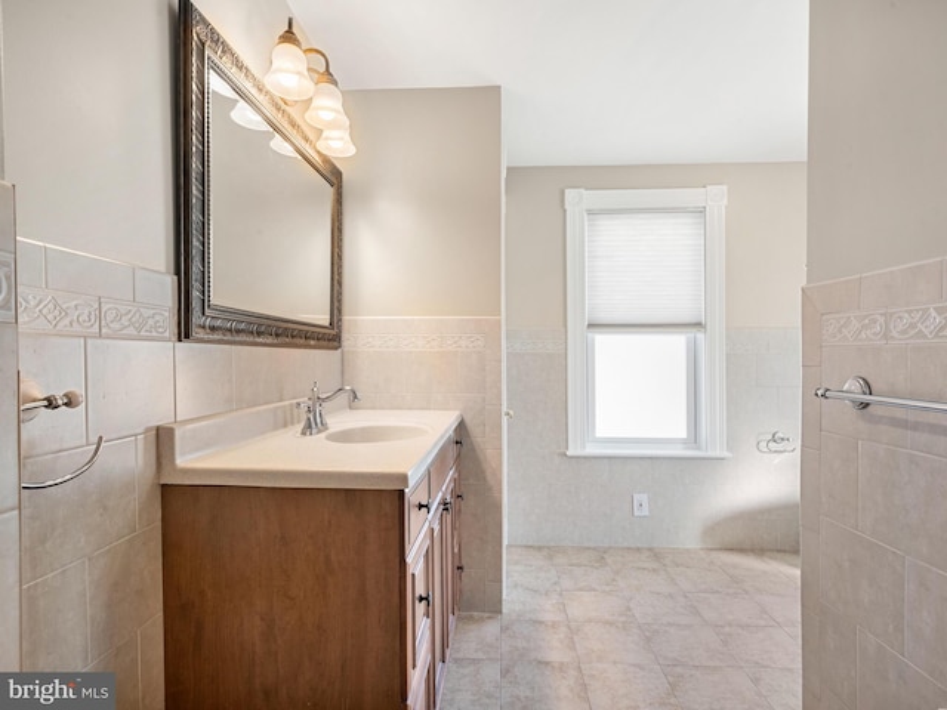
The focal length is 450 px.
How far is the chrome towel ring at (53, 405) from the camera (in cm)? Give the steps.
Edge pixels: (62, 392), (62, 485)
Actual size ≈ 14.4 cm
Size in the image = 485 − 392 = 93 px
Depth = focal length × actual size / size in the image = 450 × 14.4 / 93 = 69.7 cm
